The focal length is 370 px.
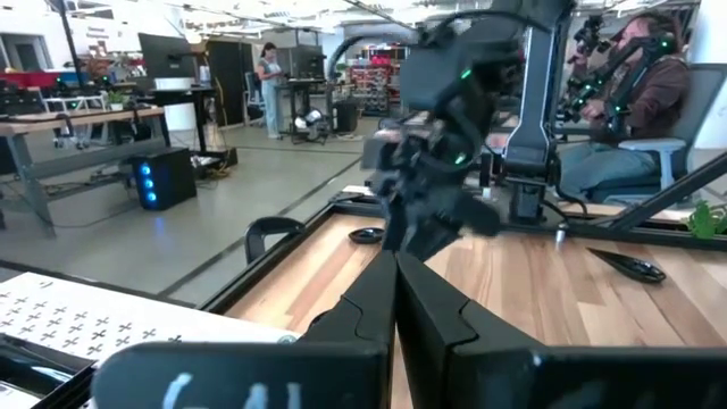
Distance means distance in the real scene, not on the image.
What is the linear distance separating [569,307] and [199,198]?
3667 mm

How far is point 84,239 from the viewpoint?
107.73 inches

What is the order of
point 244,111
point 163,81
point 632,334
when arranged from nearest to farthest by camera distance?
1. point 632,334
2. point 163,81
3. point 244,111

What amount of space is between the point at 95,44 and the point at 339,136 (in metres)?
2.939

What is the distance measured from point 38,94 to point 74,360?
347.6 cm

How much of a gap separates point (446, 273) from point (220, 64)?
469.0cm

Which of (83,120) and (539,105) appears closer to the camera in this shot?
(539,105)

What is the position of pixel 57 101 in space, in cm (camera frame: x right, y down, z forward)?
(-222.5, -76.2, 262.1)

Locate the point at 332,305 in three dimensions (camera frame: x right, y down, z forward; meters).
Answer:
(-0.042, 0.123, 0.463)

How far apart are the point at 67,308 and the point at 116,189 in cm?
445.7

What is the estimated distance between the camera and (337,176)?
13.637 feet

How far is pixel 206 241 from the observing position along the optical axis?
8.826 feet

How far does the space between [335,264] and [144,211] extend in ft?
10.894

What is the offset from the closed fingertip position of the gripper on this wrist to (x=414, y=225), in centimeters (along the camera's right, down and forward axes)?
(3.7, -0.1, 24.9)

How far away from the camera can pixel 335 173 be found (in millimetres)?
4288

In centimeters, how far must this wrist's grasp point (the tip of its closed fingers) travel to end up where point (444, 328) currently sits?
4.6

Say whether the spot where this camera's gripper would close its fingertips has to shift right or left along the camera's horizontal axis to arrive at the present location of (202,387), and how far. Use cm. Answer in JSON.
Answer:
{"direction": "left", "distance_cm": 2.6}

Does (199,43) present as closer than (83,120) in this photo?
No

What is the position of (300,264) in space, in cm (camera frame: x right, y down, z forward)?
(-10.1, 8.7, 56.6)

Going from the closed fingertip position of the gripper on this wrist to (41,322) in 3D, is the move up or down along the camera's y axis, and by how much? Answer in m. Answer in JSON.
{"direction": "down", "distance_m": 0.040}

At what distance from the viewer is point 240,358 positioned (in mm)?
34

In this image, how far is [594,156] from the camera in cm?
172.9

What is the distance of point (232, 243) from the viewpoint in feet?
8.671

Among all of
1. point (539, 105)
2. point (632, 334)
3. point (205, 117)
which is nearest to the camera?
point (632, 334)

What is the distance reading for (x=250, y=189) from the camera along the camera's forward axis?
3.834 metres

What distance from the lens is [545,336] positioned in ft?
1.302

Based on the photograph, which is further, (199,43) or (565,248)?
(199,43)
